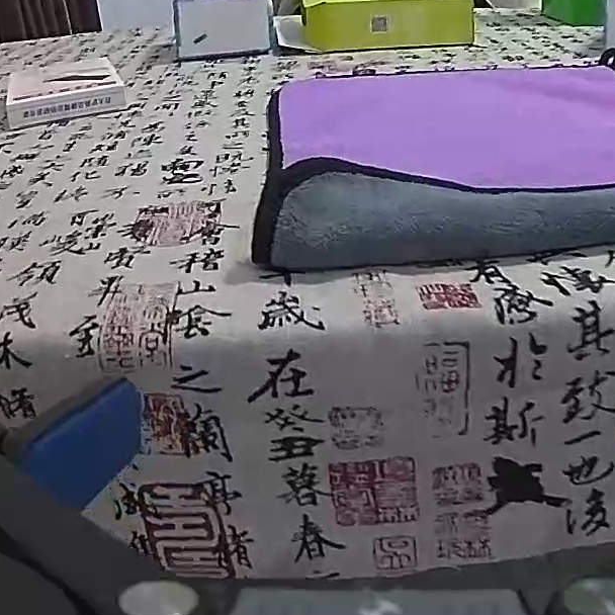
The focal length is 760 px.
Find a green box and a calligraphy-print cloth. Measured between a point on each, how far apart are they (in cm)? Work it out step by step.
Green box: pixel (386, 12), depth: about 74.5 cm
Calligraphy-print cloth: pixel (2, 250), depth: about 33.8 cm
Offset across the image: about 28.5 cm
Depth offset = 74.5 - 33.8 = 40.7 cm
Straight-line distance = sqrt(offset across the image^2 + depth offset^2) = sqrt(28.5^2 + 40.7^2) = 49.7 cm
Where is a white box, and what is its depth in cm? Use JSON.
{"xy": [63, 91], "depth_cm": 55.0}
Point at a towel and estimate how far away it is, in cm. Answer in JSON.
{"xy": [517, 157], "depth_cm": 42.7}
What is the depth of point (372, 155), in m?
0.434
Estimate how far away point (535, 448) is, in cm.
29.2
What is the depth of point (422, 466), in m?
0.290
